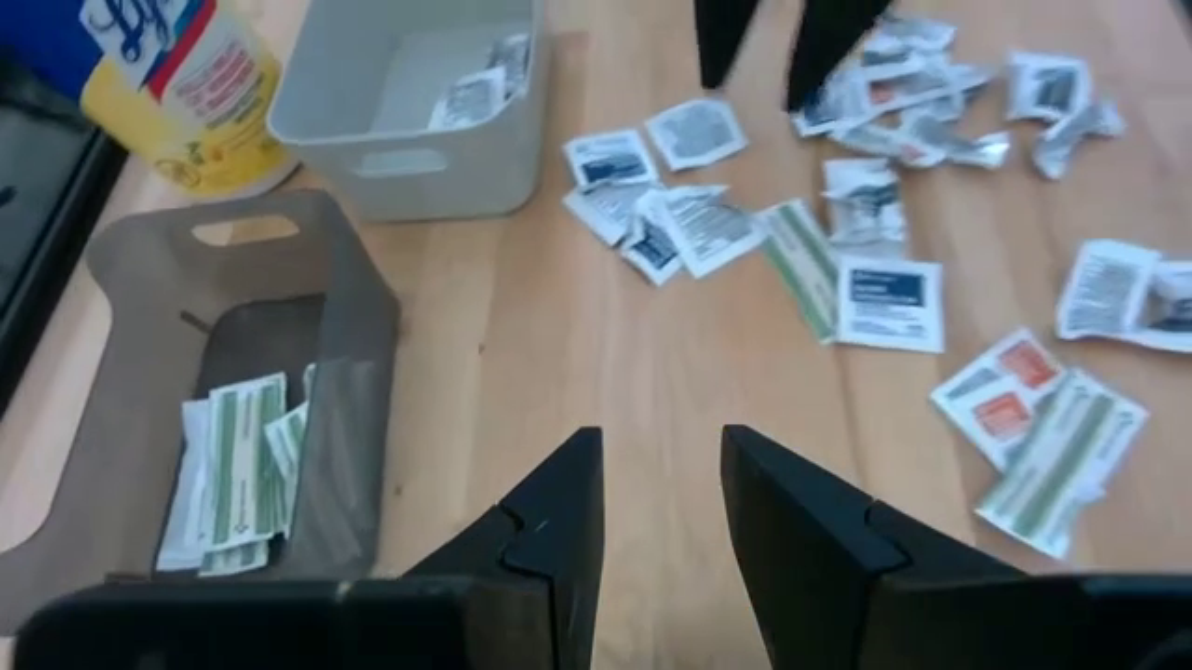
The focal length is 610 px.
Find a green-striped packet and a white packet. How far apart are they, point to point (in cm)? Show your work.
Green-striped packet: at (1070, 455), depth ~ 26.5 cm
White packet: at (697, 136), depth ~ 37.9 cm
Offset in the image plane ~ 23.2 cm
Depth offset = 37.9 - 26.5 = 11.4 cm
Distance = sqrt(offset in the image plane**2 + depth offset**2) = sqrt(23.2**2 + 11.4**2) = 25.8 cm
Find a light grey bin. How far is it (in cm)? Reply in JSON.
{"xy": [386, 49], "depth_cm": 44.7}
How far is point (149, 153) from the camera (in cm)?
36.2
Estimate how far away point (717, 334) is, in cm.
32.0
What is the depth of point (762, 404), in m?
0.30
